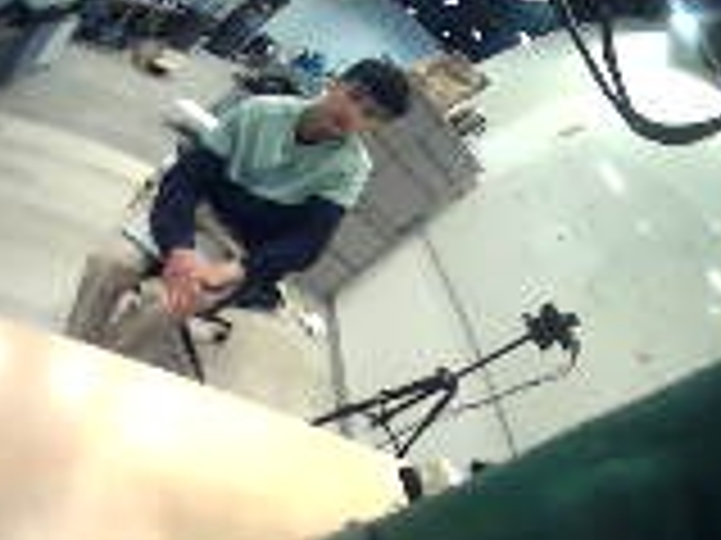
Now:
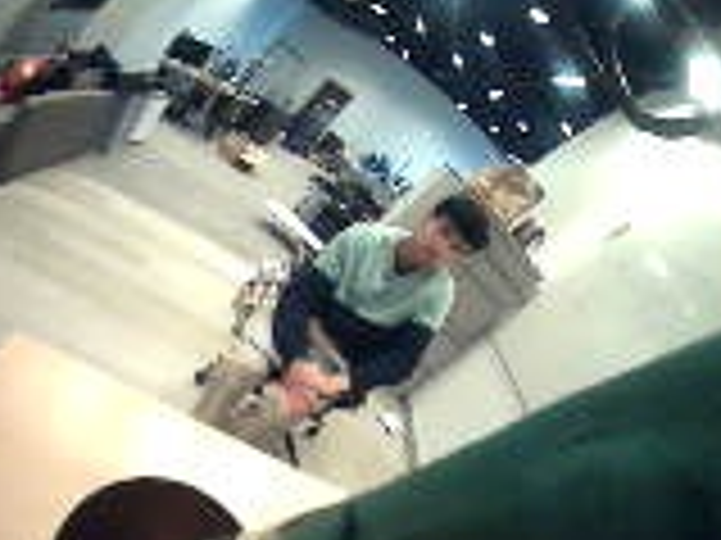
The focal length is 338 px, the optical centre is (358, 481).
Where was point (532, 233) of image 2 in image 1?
[472, 123]
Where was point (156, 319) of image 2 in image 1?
[43, 236]
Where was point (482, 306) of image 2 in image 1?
[414, 196]
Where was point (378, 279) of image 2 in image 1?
[277, 152]
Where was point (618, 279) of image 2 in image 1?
[568, 178]
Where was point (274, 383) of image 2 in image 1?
[153, 277]
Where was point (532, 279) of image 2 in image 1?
[469, 170]
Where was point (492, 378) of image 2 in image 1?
[423, 274]
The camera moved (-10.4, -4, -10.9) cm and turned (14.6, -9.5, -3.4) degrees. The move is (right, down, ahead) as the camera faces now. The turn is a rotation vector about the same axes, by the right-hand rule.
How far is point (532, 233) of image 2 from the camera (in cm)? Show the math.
In image 1: (472, 123)
Lens distortion: too large to triangulate
Depth ≈ 169.9 cm
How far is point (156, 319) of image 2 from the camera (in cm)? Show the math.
In image 1: (43, 236)
Lens distortion: too large to triangulate
Depth ≈ 143.2 cm
